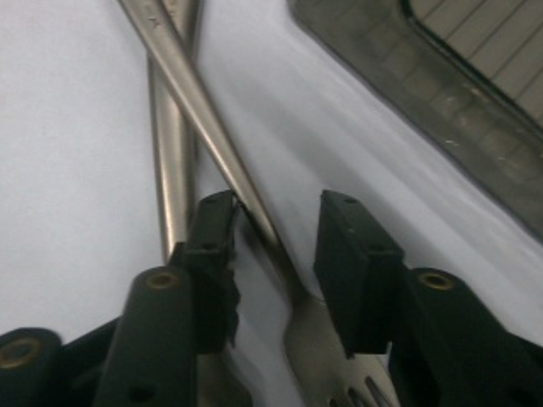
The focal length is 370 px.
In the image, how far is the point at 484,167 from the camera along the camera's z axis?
0.12 m

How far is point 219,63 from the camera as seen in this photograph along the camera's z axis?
0.12m

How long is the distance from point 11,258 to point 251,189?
0.07 metres

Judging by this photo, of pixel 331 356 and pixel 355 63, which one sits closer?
pixel 331 356

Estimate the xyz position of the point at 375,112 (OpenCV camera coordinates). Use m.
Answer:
(0.034, -0.030, 0.126)

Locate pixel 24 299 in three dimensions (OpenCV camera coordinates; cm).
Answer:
(-7.0, 2.7, 9.9)

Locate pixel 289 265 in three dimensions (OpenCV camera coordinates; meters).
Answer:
(0.005, 0.018, 0.110)

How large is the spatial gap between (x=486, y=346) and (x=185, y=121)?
0.09 metres

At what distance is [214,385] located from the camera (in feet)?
0.28

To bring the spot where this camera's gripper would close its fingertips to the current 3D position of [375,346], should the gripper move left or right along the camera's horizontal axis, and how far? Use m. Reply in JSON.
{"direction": "right", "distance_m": 0.022}

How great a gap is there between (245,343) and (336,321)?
34mm

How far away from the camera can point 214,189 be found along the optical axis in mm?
106

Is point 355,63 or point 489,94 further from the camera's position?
point 355,63

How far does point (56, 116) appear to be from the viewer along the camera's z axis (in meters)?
0.11

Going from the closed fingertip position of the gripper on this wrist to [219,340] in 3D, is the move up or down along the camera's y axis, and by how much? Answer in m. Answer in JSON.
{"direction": "down", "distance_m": 0.022}

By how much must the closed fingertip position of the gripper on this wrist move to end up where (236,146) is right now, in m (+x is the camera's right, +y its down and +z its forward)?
(-0.010, -0.024, 0.004)

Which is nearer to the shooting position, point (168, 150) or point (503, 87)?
point (168, 150)

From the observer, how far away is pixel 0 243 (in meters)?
0.10

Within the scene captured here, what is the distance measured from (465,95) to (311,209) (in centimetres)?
5.2

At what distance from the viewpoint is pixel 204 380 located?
85 mm

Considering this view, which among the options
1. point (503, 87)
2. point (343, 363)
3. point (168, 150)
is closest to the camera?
point (343, 363)

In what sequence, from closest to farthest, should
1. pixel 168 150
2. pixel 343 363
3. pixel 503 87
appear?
pixel 343 363
pixel 168 150
pixel 503 87

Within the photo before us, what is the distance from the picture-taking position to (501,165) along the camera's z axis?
4.37 inches

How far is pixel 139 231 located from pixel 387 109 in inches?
3.52

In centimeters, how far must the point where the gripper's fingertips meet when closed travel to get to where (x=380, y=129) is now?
4.9

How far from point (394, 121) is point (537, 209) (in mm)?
48

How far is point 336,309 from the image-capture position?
0.08 m
